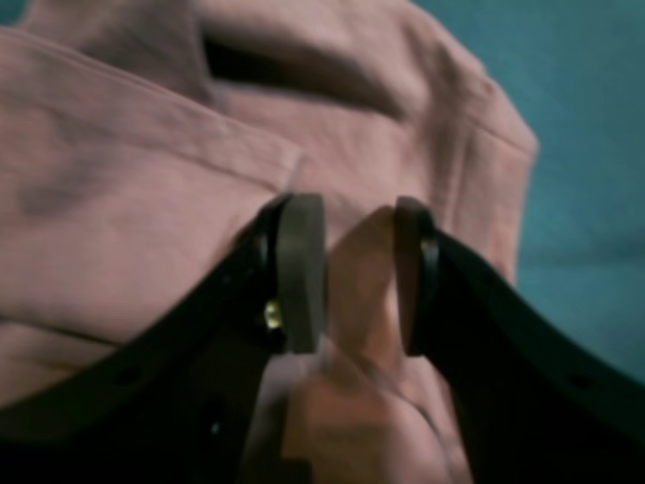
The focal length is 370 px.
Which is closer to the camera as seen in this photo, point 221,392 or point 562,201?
point 221,392

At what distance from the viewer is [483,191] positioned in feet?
0.366

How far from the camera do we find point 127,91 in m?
0.115

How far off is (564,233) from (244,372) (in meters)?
0.105

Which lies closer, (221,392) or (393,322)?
(221,392)

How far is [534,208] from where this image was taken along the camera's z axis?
11.3 centimetres

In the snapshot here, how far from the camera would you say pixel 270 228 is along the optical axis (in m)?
0.092

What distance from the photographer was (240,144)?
11.7 centimetres

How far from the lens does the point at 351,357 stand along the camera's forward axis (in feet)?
0.408

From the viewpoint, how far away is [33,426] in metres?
0.047

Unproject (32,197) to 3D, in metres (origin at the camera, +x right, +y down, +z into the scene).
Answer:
(-0.081, -0.012, 0.110)

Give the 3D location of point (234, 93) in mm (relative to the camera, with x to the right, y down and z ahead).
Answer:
(-28, -47, 121)

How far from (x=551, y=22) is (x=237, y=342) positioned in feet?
0.417

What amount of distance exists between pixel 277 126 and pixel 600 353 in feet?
0.432

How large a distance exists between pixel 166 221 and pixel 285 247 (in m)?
0.043

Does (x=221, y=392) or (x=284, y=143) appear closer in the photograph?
(x=221, y=392)

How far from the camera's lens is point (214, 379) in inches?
2.82

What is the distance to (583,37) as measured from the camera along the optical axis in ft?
0.345

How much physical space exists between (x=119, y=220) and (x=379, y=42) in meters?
0.092

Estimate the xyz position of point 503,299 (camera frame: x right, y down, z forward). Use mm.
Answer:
(36, 11, 70)

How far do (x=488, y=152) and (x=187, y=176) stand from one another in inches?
3.58
